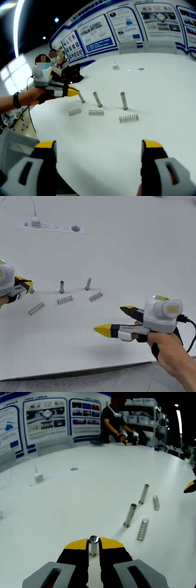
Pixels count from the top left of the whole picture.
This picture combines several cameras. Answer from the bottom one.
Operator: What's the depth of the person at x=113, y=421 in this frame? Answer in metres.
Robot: 1.124 m
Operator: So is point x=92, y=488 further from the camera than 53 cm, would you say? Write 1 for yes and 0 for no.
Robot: 0
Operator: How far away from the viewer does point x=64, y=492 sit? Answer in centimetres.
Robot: 28.8 cm
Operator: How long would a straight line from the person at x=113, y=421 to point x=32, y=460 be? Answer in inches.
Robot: 45.8 in
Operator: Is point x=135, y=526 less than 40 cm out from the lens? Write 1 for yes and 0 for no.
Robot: 1
